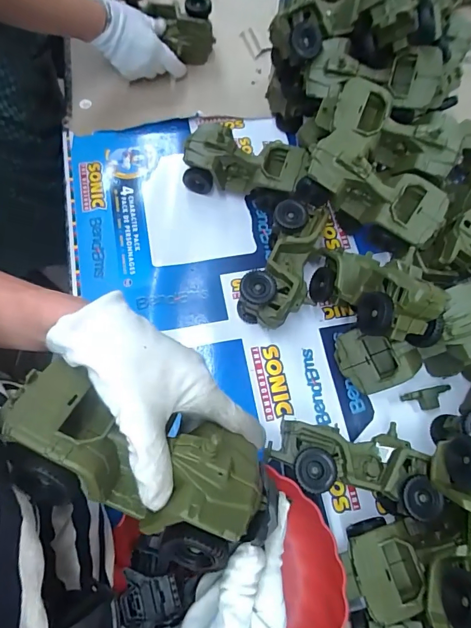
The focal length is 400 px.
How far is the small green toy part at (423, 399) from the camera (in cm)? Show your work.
Endpoints: (400, 399), (450, 387)
Physical span ≈ 6.7 cm
Span in the image = sqrt((450 - 400)^2 + (399 - 387)^2) = 51 px
Distance = focal length * physical span / span in the image = 400 * 6.7 / 51 = 52.5 cm
